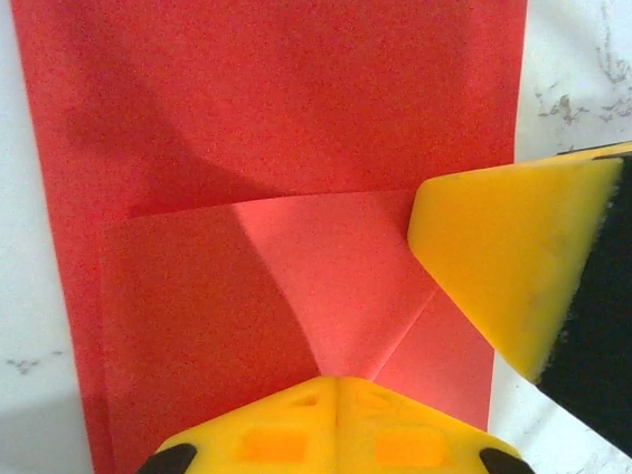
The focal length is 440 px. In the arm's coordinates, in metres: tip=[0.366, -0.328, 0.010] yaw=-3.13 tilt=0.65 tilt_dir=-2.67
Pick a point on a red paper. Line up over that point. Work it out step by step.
Red paper: at (171, 104)
Spot straight below the gripper: (337, 401)
Gap right in the image ≈ -0.030 m
Gap up in the image ≈ 0.059 m
Image right, in the arm's axes = (cos(yaw), sin(yaw)) = (cos(-3.13), sin(-3.13)) = (-1.000, -0.012)
Image up, in the arm's axes = (-sin(yaw), cos(yaw)) = (0.012, -1.000)
Move = gap right × image right + gap up × image up = -0.030 × (-1.000, -0.012) + 0.059 × (0.012, -1.000) = (0.031, -0.059) m
New position = tip + move = (0.366, -0.328) + (0.031, -0.059) = (0.397, -0.387) m
Length of the move = √(0.031² + (-0.059)²) = 0.067 m
Already lined up (within 0.02 m)? 0.067 ≥ 0.02, so no
